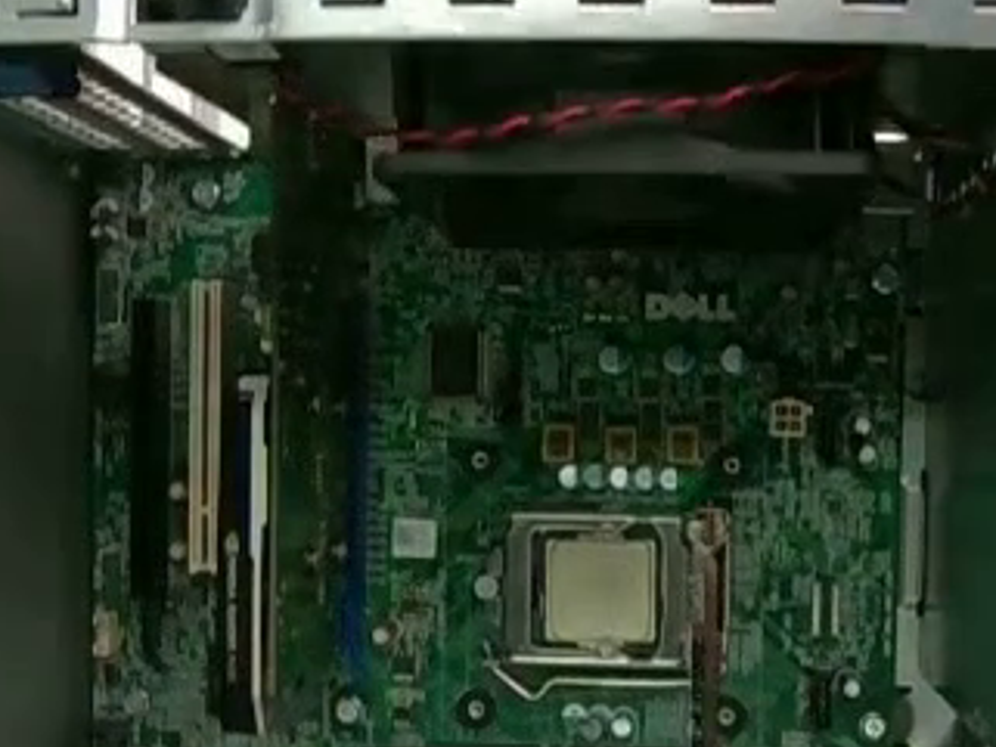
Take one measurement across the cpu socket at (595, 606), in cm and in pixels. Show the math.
True span ≈ 4.8 cm
Opposite edges: (592, 676), (601, 515)
Apparent span = sqrt((601 - 592)^2 + (676 - 515)^2) = 161 px
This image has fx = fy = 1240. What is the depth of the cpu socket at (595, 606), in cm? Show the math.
Depth = focal length * true span / apparent span = 1240 * 4.8 / 161 = 37.0 cm
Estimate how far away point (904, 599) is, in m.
0.370
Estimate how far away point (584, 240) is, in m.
0.305
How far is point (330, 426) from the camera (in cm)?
33.8
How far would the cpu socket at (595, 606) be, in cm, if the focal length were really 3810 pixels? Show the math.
Depth = focal length * true span / apparent span = 3810 * 4.8 / 161 = 113.6 cm
